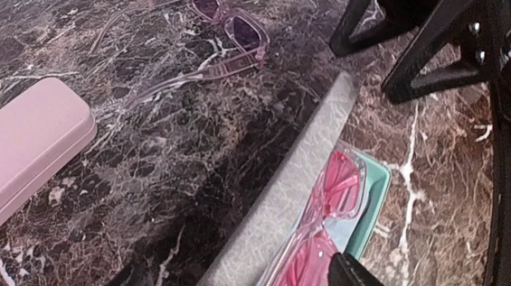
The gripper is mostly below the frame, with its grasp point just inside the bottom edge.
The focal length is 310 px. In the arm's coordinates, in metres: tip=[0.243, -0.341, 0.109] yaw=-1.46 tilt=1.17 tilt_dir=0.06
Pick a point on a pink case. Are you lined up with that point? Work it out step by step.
Pink case: at (10, 156)
Spot straight below the gripper: (236, 281)
Offset right in the picture ≈ -0.156 m
Offset up in the picture ≈ 0.074 m
Picture right, in the arm's axes = (cos(yaw), sin(yaw)) = (cos(-1.46), sin(-1.46)) = (0.111, -0.994)
Picture up, in the arm's axes = (-sin(yaw), cos(yaw)) = (0.994, 0.111)
Move = offset right · picture right + offset up · picture up = -0.156 · (0.111, -0.994) + 0.074 · (0.994, 0.111) = (0.056, 0.163) m
Target = tip + move = (0.243, -0.341) + (0.056, 0.163) = (0.299, -0.178) m
Length of the move = √(0.056² + 0.163²) = 0.172 m
Lined up (within 0.02 m)? 0.172 ≥ 0.02, so no
